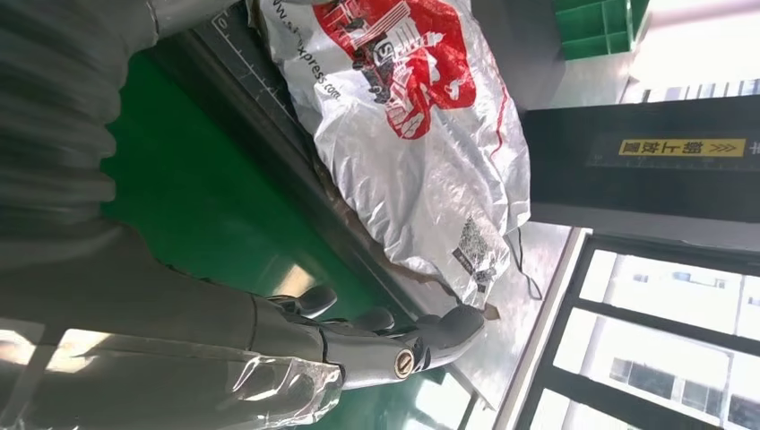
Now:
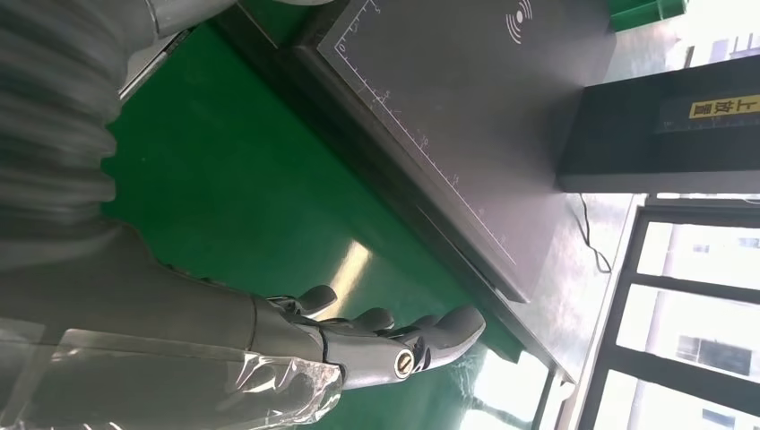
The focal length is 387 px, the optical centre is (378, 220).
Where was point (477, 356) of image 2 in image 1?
hidden
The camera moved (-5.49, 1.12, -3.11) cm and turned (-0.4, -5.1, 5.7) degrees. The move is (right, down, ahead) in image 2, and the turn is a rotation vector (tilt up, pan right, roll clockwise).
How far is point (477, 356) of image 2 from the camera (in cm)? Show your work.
Match in image 1: hidden, so can't triangulate
Depth by eye ~ 54.7 cm
